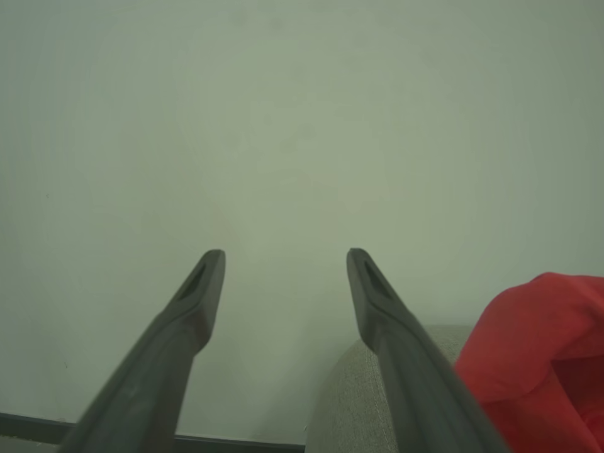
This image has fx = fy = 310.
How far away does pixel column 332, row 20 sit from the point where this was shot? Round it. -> 12 inches
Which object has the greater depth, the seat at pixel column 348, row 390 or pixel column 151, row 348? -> the seat at pixel column 348, row 390
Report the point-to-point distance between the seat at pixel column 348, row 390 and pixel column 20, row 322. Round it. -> 18 inches
